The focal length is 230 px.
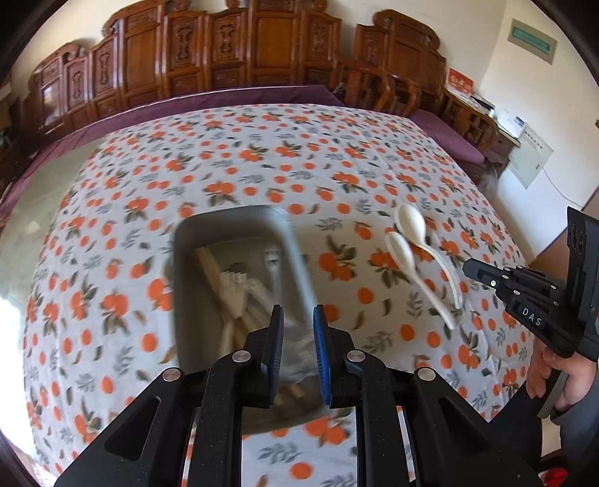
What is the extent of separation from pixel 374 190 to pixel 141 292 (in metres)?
0.380

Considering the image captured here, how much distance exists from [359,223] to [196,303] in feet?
0.785

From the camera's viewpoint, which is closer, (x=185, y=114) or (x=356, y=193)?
(x=356, y=193)

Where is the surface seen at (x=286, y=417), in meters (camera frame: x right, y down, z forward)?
(-0.012, 0.151, 0.177)

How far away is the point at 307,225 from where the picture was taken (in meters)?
0.306

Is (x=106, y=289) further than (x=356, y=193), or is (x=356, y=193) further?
(x=356, y=193)

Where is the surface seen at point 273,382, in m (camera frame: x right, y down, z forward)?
(-0.009, 0.042, 0.068)

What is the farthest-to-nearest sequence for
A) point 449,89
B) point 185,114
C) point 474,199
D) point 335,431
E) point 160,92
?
point 449,89
point 160,92
point 185,114
point 474,199
point 335,431

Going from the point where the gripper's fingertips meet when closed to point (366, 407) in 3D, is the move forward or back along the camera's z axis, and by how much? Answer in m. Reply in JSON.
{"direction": "back", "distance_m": 0.080}

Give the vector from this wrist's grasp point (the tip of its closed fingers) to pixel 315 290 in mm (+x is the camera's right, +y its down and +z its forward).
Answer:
(18, 5, 125)

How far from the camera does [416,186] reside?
401 millimetres

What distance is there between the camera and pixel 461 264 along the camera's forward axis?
1.007 feet

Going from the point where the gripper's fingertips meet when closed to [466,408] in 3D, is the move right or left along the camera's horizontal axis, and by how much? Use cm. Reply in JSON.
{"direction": "right", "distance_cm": 5.0}

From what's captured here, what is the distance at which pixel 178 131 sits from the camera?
424 mm

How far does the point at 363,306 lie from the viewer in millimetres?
250

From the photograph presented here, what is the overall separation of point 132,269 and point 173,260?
0.102 meters

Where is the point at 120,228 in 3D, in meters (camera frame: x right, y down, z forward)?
(-0.266, -0.039, 0.265)

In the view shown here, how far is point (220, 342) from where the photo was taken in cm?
20.7

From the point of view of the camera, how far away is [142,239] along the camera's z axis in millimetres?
261

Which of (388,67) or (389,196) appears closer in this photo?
(389,196)

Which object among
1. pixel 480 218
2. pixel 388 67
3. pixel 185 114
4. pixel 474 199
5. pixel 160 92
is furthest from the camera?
pixel 388 67

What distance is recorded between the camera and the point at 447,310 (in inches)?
9.79

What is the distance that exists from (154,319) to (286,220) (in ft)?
0.598

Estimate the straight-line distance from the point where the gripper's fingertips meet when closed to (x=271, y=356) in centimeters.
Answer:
5.5

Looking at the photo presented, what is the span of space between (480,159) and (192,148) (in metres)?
1.316

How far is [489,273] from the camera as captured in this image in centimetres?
16.4

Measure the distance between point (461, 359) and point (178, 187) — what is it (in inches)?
18.87
